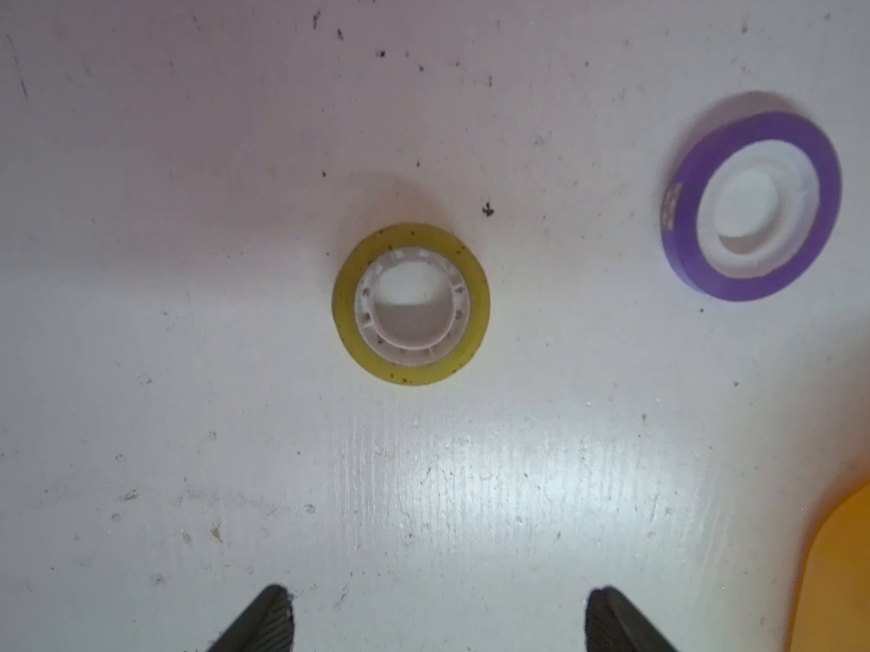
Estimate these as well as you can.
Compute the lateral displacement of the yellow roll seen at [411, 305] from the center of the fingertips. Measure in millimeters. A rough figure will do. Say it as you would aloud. Left eight millimetres
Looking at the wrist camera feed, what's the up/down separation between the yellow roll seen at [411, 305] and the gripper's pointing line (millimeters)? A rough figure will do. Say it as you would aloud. Up thirty-seven millimetres
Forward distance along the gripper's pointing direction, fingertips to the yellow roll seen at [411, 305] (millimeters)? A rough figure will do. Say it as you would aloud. Eighty-three millimetres
